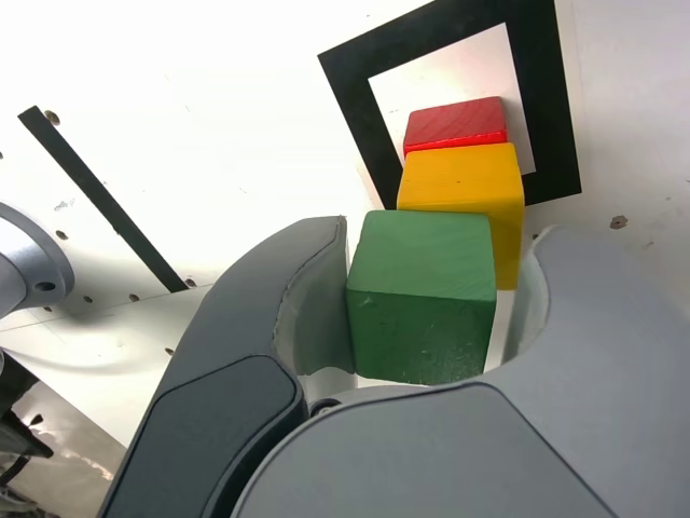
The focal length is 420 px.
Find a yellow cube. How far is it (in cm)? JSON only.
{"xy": [472, 178], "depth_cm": 14.1}
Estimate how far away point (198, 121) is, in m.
0.228
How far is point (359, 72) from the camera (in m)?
0.194
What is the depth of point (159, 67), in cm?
21.4
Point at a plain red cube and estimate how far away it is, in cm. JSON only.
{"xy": [470, 123], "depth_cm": 17.2}
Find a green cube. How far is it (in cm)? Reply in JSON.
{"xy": [421, 290], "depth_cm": 10.3}
